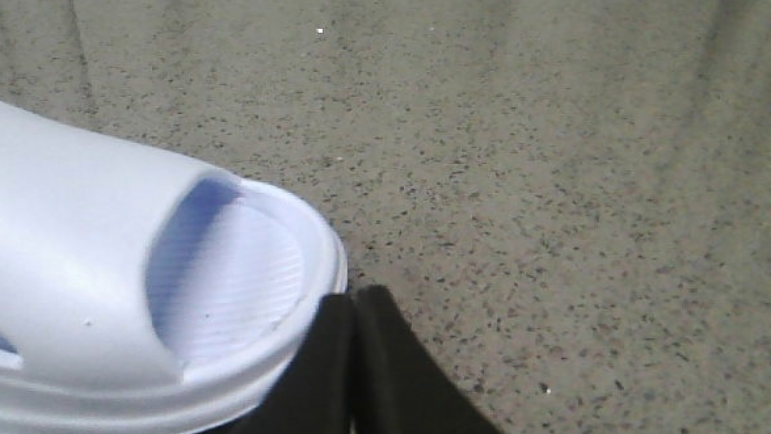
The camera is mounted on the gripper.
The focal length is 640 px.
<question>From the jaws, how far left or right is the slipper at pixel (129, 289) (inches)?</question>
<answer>2.1 inches left</answer>
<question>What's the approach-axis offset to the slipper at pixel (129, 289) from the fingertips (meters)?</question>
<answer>approximately 0.035 meters</answer>
